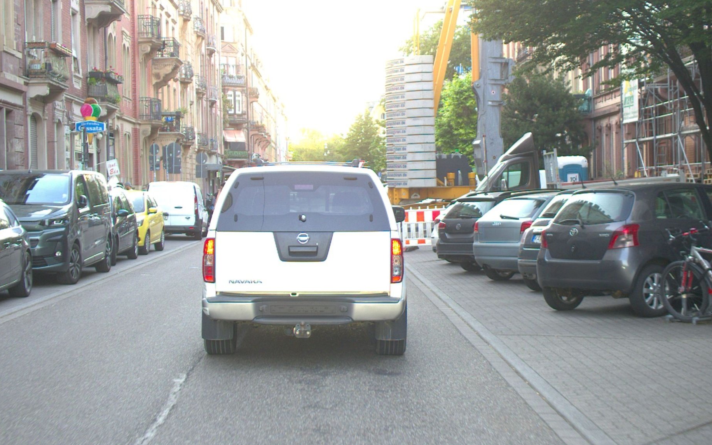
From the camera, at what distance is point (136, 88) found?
5442cm

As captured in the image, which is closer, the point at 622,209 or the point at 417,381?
the point at 417,381

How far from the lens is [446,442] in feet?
27.3

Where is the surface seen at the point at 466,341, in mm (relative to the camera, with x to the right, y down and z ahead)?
(1126, 1200, 13524)

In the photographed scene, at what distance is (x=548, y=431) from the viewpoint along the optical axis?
342 inches

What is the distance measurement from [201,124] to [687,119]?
36957 mm

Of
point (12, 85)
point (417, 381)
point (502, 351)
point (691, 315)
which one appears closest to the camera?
point (417, 381)

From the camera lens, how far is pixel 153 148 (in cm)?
5736

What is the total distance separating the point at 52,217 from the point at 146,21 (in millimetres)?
37038

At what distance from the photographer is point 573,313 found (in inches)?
626

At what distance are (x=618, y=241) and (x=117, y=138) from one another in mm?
36022

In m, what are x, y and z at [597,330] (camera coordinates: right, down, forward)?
(2.53, 1.13, 13.97)

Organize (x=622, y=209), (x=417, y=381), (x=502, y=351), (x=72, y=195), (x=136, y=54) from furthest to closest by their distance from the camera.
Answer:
(x=136, y=54) > (x=72, y=195) > (x=622, y=209) > (x=502, y=351) > (x=417, y=381)

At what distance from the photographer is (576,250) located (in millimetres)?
15546

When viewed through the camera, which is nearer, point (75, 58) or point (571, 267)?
point (571, 267)

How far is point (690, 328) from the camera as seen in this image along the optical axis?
45.3 ft

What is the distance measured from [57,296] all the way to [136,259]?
971 centimetres

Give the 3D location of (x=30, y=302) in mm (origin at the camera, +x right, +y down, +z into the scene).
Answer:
(-4266, 1040, 17442)

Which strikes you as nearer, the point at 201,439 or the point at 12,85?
the point at 201,439

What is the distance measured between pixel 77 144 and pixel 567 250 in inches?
1110

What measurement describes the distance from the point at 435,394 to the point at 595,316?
5.62m

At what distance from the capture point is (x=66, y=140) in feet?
131

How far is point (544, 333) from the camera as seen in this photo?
45.3ft
